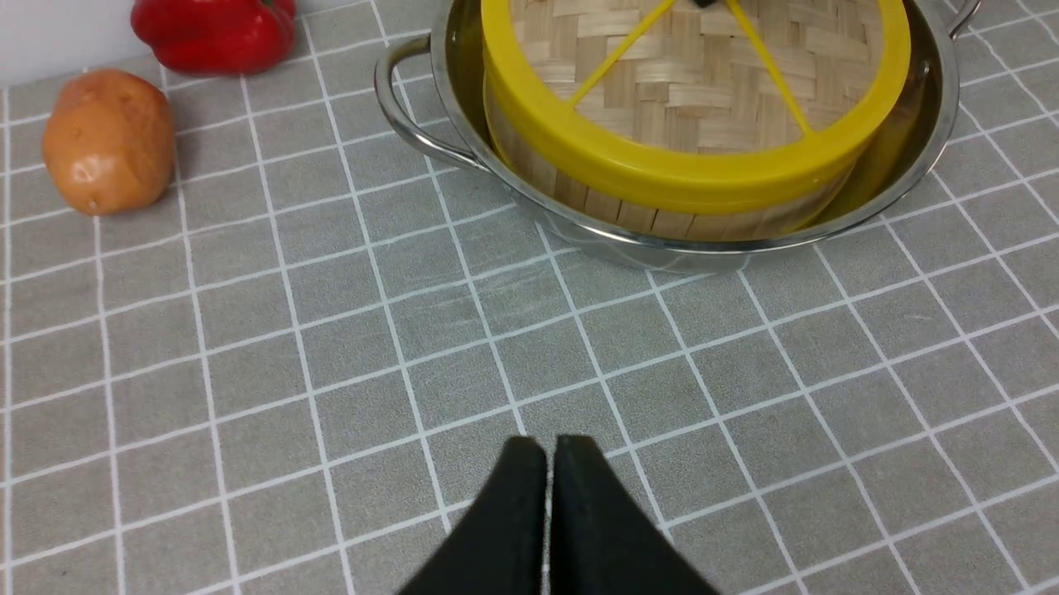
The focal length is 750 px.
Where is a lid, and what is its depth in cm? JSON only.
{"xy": [689, 104], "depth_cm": 35.4}
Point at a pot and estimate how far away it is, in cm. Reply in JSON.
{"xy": [898, 158], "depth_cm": 38.1}
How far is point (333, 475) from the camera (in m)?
0.35
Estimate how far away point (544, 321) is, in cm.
39.6
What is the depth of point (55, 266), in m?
0.41
